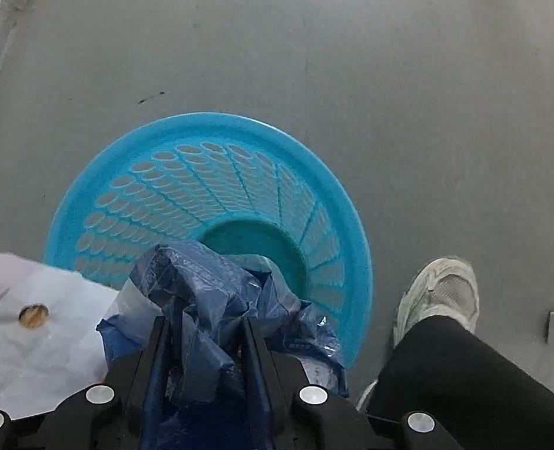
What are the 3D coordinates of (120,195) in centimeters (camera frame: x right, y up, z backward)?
(-14.7, 3.0, -32.0)

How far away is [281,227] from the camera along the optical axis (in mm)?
487

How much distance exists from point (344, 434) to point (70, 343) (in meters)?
0.135

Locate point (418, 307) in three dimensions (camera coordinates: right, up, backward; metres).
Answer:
(0.179, -0.098, -0.417)

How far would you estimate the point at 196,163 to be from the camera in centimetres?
33.5

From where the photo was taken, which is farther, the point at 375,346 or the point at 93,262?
the point at 375,346

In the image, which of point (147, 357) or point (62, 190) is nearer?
point (147, 357)

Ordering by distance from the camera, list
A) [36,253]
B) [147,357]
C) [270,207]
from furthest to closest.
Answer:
[36,253]
[270,207]
[147,357]

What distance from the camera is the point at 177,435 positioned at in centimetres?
10.3

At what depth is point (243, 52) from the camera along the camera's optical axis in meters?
0.561

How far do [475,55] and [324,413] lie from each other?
666mm

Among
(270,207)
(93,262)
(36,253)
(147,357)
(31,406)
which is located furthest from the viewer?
(36,253)

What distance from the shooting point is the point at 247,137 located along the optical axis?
277mm

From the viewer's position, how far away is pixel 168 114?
0.557m

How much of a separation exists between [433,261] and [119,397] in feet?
1.501

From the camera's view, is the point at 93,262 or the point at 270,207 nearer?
the point at 93,262

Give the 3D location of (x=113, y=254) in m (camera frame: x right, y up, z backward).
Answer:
(-0.170, -0.031, -0.350)

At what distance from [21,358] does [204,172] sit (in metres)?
0.262

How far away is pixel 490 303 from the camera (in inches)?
18.31

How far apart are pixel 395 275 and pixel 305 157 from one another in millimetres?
293

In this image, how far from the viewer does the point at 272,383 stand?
3.17 inches

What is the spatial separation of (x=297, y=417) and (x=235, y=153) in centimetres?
26.1

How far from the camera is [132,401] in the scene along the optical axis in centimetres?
6.8
